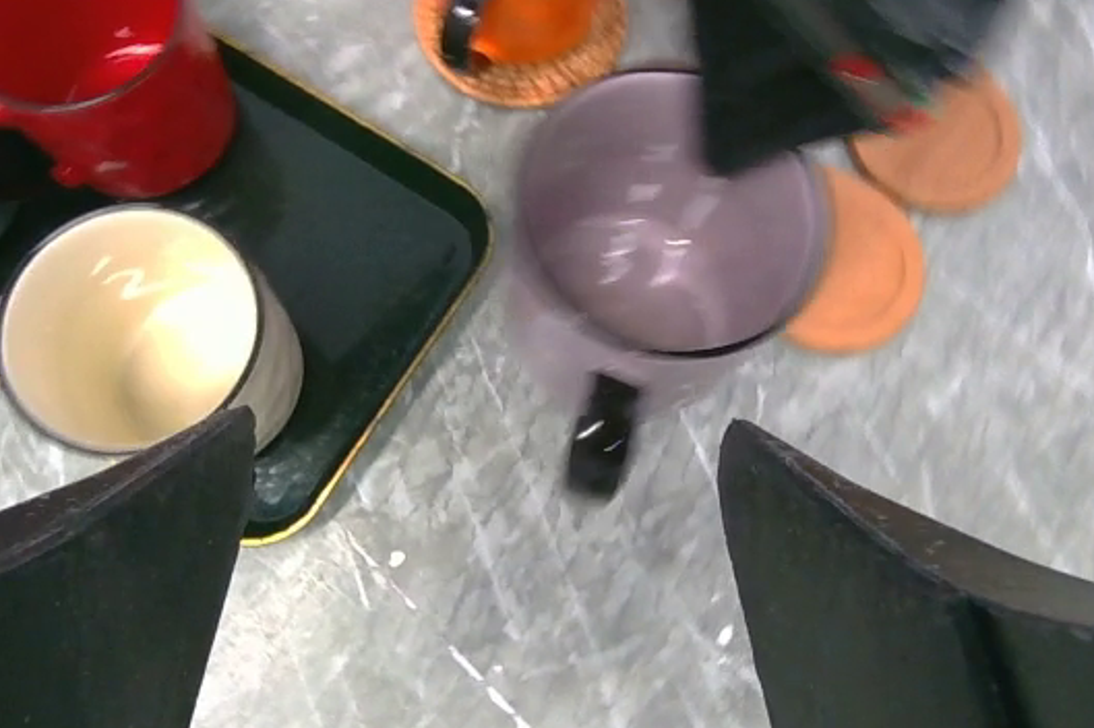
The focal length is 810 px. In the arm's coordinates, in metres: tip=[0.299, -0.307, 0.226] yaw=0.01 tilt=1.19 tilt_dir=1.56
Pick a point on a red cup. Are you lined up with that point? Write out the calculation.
Red cup: pixel (81, 44)
Where the gripper would land if lowered vertically: (472, 525)
Gap right in the picture ≈ -0.178 m
Gap up in the picture ≈ 0.197 m
Picture right, in the arm's axes = (cos(yaw), sin(yaw)) = (cos(0.01), sin(0.01)) = (1.000, 0.010)
Picture up, in the arm's axes = (-sin(yaw), cos(yaw)) = (-0.010, 1.000)
Move = gap right * picture right + gap up * picture up = -0.178 * (1.000, 0.010) + 0.197 * (-0.010, 1.000) = (-0.180, 0.195) m
Target = tip + move = (0.299, -0.307) + (-0.180, 0.195) = (0.119, -0.112) m
Distance to move = sqrt((-0.180)^2 + 0.195^2) = 0.265 m
Lined up (within 0.02 m)? 0.265 >= 0.02, so no
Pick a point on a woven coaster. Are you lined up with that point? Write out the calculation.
Woven coaster: pixel (518, 85)
Where the gripper would land if lowered vertically: (472, 525)
Gap right in the picture ≈ 0.015 m
Gap up in the picture ≈ 0.208 m
Picture right, in the arm's axes = (cos(yaw), sin(yaw)) = (cos(0.01), sin(0.01)) = (1.000, 0.010)
Picture up, in the arm's axes = (-sin(yaw), cos(yaw)) = (-0.010, 1.000)
Move = gap right * picture right + gap up * picture up = 0.015 * (1.000, 0.010) + 0.208 * (-0.010, 1.000) = (0.013, 0.208) m
Target = tip + move = (0.299, -0.307) + (0.013, 0.208) = (0.312, -0.099) m
Distance to move = sqrt(0.013^2 + 0.208^2) = 0.208 m
Lined up (within 0.02 m)? 0.208 >= 0.02, so no
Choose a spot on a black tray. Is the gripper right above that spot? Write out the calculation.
Black tray: pixel (371, 240)
Where the gripper would land if lowered vertically: (472, 525)
Gap right in the picture ≈ -0.051 m
Gap up in the picture ≈ 0.126 m
Picture right, in the arm's axes = (cos(yaw), sin(yaw)) = (cos(0.01), sin(0.01)) = (1.000, 0.010)
Picture up, in the arm's axes = (-sin(yaw), cos(yaw)) = (-0.010, 1.000)
Move = gap right * picture right + gap up * picture up = -0.051 * (1.000, 0.010) + 0.126 * (-0.010, 1.000) = (-0.052, 0.125) m
Target = tip + move = (0.299, -0.307) + (-0.052, 0.125) = (0.247, -0.182) m
Distance to move = sqrt((-0.052)^2 + 0.125^2) = 0.135 m
Lined up (within 0.02 m)? 0.135 >= 0.02, so no
